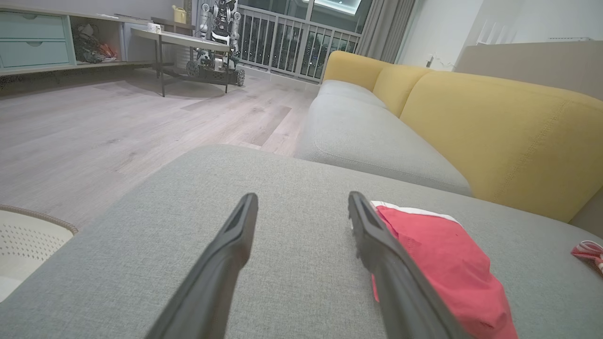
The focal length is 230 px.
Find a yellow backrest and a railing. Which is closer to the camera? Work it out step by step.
Yellow backrest: pixel (514, 130), depth ≈ 65.7 cm
Railing: pixel (289, 50), depth ≈ 342.7 cm
Comparison: 65.7 < 342.7
Closer to the camera: yellow backrest
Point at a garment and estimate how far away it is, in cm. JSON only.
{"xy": [451, 259], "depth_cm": 24.3}
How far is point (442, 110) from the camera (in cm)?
107.8
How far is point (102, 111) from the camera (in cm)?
136.4
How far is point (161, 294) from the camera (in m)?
0.205
